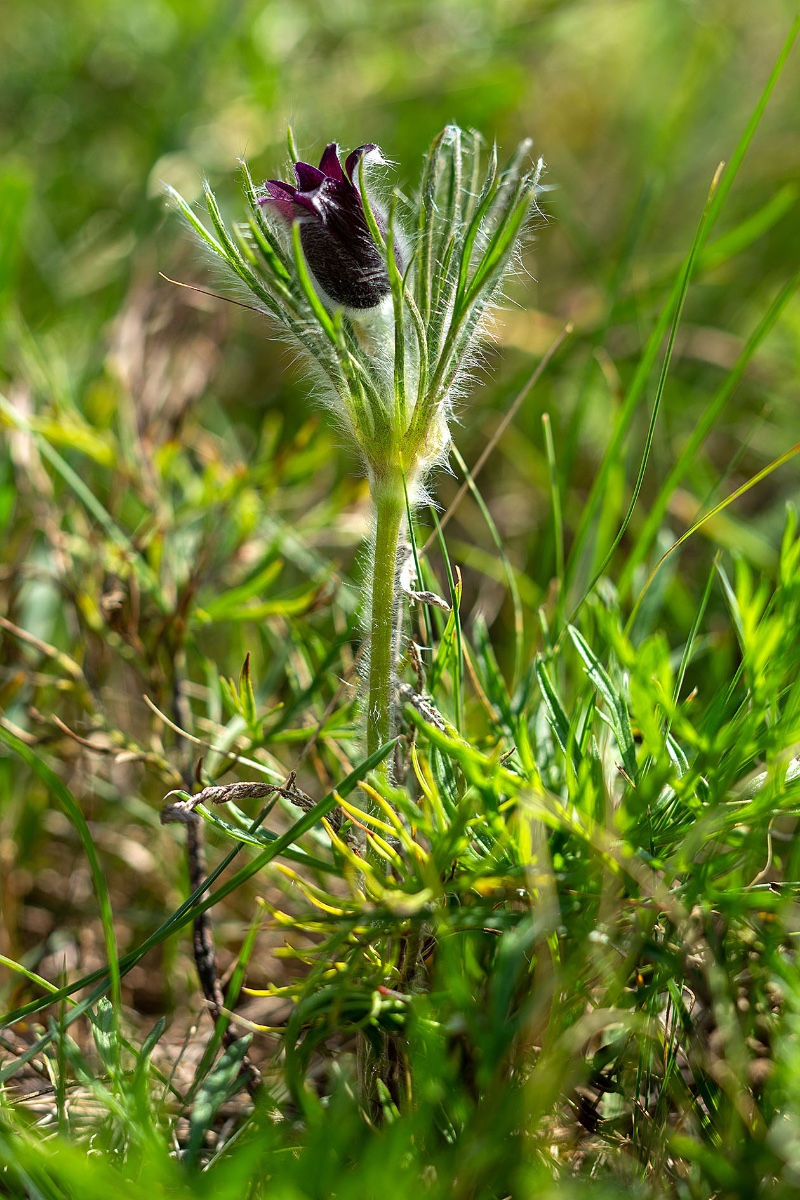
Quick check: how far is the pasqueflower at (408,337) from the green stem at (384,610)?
roughly 1.9 in
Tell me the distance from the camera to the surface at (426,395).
roughly 9.2 in
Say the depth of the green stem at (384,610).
roughly 9.6 in
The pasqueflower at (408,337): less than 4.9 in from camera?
no
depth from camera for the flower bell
roughly 9.2 in
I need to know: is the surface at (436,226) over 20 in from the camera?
no
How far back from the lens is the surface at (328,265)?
roughly 9.3 in
